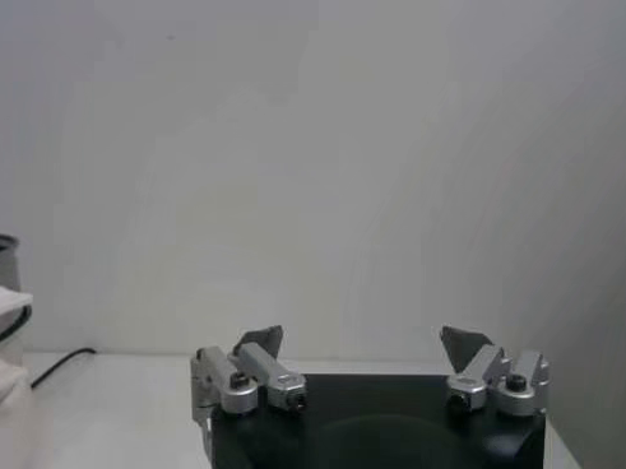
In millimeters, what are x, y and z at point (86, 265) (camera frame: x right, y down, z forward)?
(-347, 48, 665)

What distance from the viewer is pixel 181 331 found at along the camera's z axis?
0.66 m

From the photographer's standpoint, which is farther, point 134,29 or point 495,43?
point 134,29

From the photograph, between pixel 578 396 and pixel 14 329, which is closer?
pixel 14 329

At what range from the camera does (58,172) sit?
642 millimetres

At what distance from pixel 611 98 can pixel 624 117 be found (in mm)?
30

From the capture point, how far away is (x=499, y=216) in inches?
21.86

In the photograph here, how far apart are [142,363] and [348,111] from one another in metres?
0.48

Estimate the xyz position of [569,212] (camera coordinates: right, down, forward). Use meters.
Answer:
(0.348, -0.030, 0.540)

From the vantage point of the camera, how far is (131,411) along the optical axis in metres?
0.52

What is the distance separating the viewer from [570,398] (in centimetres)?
59.4

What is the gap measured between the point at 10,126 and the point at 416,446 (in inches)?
28.81

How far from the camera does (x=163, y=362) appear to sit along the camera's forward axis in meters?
0.65

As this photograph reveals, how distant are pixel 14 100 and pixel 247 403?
68.3cm

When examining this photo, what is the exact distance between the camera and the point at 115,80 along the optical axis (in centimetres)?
60.5

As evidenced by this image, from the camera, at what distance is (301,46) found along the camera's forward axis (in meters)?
0.56

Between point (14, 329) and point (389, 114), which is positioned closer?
point (14, 329)
